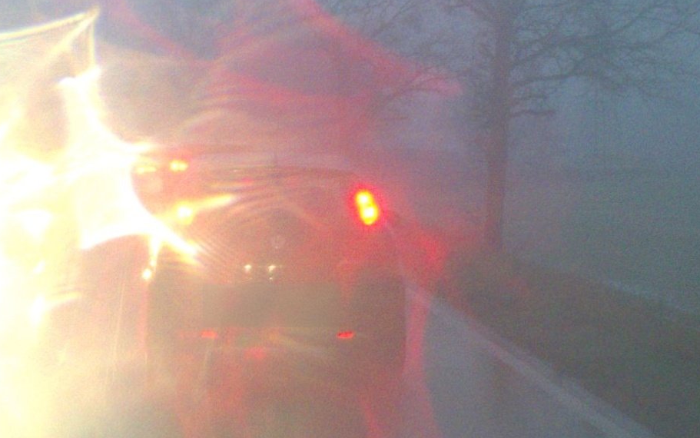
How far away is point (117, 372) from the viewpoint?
620 inches

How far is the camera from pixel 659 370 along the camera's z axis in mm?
16580

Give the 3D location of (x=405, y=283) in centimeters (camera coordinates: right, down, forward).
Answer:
(33, 39, 1593)

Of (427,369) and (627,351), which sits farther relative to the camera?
(627,351)

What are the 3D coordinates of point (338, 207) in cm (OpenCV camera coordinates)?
(-7, -7, 1595)

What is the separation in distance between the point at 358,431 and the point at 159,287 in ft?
4.83

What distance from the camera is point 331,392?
15888mm

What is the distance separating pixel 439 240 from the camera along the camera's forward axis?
15908 millimetres

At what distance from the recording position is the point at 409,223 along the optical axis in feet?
52.5

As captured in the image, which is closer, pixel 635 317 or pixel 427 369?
pixel 427 369

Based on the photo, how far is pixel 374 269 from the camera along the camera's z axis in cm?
1592

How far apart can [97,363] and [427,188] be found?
7.42 feet

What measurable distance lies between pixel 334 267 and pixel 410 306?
0.52 meters

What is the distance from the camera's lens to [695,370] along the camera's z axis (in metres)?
16.7

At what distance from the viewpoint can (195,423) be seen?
15.8m

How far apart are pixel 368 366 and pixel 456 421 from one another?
24.9 inches

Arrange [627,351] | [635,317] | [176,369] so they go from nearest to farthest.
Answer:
[176,369] < [627,351] < [635,317]

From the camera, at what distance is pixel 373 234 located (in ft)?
52.4

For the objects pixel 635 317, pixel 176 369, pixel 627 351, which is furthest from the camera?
pixel 635 317

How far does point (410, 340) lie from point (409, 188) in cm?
92

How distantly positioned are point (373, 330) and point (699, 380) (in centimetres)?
208

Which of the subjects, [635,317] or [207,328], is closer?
[207,328]

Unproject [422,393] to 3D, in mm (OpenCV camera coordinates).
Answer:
(432, 1039, 15852)
